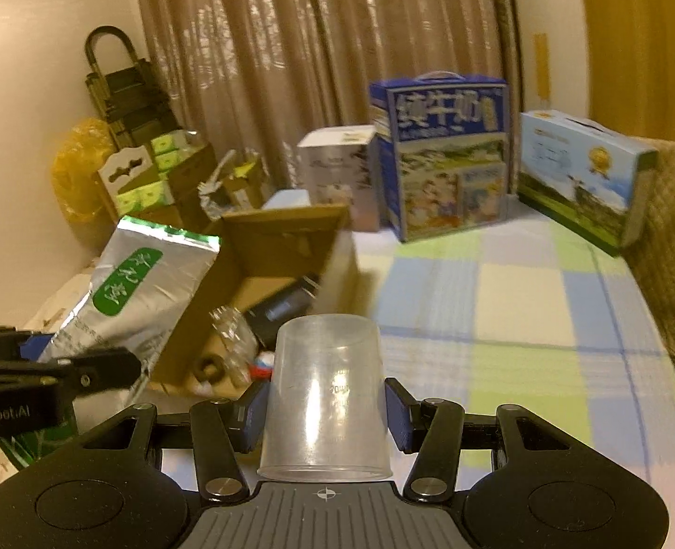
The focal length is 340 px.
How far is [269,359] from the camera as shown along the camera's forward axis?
0.39 metres

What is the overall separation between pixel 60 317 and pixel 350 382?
1.55 meters

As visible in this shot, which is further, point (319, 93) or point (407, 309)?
point (319, 93)

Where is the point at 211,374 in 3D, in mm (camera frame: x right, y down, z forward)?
(-166, 130, 428)

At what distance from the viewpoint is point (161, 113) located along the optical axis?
1752 millimetres

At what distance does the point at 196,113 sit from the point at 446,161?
5.683 ft

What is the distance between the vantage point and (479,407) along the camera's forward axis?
342 millimetres

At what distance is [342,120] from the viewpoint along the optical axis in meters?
1.54

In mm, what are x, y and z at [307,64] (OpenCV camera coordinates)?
(-131, -990, 1434)

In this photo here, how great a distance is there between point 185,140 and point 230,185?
45.0 cm

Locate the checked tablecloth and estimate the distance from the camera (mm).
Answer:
[514, 306], 457 mm

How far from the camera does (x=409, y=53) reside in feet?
4.33

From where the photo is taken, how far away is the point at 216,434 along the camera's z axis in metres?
0.07

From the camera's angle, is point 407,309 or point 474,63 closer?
point 407,309

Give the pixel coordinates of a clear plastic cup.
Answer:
[327, 395]

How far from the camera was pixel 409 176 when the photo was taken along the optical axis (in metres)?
0.55

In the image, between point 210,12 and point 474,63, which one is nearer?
point 474,63

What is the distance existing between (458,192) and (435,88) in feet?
0.63

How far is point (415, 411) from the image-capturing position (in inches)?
3.83
